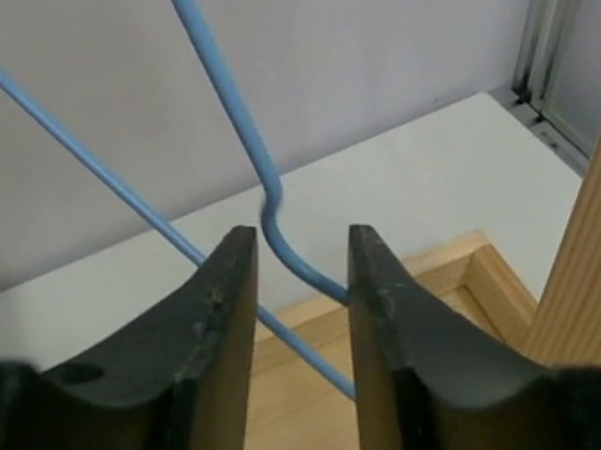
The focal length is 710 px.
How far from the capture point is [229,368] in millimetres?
99

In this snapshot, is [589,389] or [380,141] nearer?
[589,389]

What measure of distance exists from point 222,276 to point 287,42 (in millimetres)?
448

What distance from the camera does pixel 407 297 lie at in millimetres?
105

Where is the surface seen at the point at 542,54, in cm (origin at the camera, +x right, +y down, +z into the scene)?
(23.5, -16.6, 66.6)

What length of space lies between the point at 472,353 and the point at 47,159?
0.474 metres

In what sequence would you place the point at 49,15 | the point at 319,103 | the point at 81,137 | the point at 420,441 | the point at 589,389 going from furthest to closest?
the point at 319,103
the point at 81,137
the point at 49,15
the point at 420,441
the point at 589,389

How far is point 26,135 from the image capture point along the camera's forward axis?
484 millimetres

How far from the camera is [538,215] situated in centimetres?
59.1

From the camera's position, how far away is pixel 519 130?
25.61 inches

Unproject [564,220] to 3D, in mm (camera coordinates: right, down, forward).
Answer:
(220, -5, 585)

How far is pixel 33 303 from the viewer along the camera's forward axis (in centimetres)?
55.8

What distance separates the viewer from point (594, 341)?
36.8 cm

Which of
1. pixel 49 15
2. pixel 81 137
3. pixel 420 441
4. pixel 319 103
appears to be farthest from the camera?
pixel 319 103

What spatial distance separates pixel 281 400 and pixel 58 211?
0.736 ft

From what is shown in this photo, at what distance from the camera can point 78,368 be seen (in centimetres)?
7.9

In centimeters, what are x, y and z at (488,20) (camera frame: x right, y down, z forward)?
(17.3, -18.9, 62.9)

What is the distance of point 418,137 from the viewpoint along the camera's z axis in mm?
649

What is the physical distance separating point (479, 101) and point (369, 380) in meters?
0.611

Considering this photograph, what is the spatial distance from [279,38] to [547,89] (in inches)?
12.33

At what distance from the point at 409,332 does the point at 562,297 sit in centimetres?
31.4

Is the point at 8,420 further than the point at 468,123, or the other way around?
the point at 468,123

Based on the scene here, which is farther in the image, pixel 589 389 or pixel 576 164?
pixel 576 164
